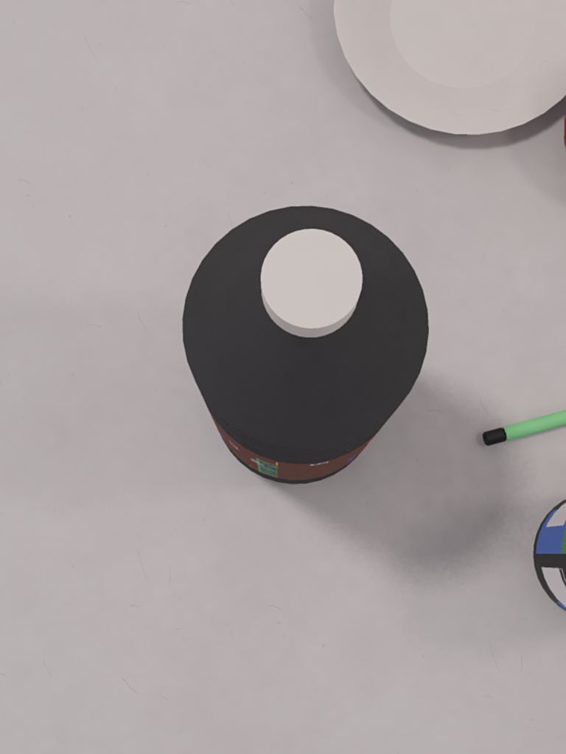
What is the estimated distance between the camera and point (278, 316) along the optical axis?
376 millimetres

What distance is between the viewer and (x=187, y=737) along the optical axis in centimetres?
66.1

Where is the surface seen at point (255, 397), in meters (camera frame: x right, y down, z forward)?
(-0.009, 0.007, 0.431)

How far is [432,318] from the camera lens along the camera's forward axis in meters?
0.692

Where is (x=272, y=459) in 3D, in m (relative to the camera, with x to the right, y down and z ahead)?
(-0.004, 0.034, 0.524)

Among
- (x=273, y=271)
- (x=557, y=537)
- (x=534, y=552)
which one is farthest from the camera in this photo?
(x=534, y=552)

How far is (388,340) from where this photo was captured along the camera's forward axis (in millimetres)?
426

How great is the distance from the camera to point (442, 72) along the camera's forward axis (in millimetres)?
707

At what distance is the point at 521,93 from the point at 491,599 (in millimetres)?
274

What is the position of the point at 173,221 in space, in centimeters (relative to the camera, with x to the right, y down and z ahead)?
(-6.0, -8.5, 69.9)

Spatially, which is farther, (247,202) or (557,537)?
(247,202)

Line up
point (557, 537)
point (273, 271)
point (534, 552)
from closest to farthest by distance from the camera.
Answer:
point (273, 271) < point (557, 537) < point (534, 552)

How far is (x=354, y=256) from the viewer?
1.242 ft

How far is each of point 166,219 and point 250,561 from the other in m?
0.191

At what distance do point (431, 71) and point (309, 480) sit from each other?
0.782 feet

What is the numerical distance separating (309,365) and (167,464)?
0.285 meters

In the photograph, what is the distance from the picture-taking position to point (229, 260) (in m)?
0.436

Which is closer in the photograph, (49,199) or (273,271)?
(273,271)

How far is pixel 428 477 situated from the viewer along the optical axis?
680 millimetres

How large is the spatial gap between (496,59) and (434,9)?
0.146 feet

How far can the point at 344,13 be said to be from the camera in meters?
0.696

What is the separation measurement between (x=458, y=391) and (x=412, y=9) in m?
0.215
